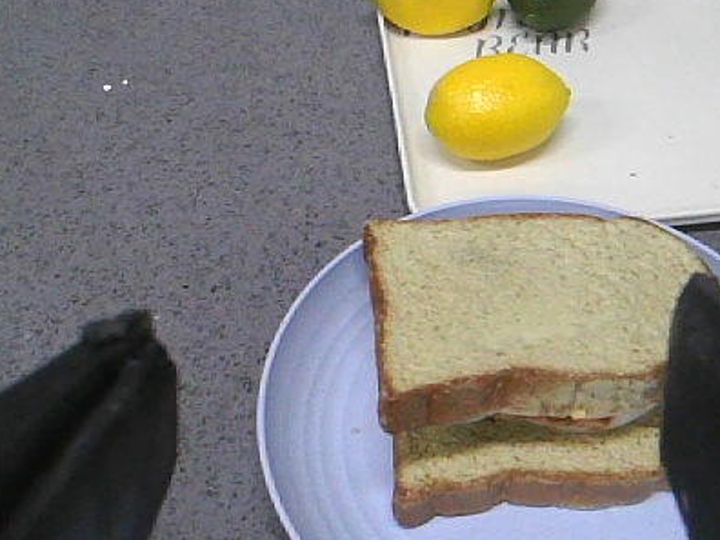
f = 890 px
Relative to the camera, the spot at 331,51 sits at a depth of 60.1 cm.
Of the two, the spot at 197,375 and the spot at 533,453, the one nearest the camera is the spot at 533,453.
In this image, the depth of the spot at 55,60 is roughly 61.0 cm.
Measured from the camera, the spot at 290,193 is 49.8 cm away.
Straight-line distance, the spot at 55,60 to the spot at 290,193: 22.2 cm.
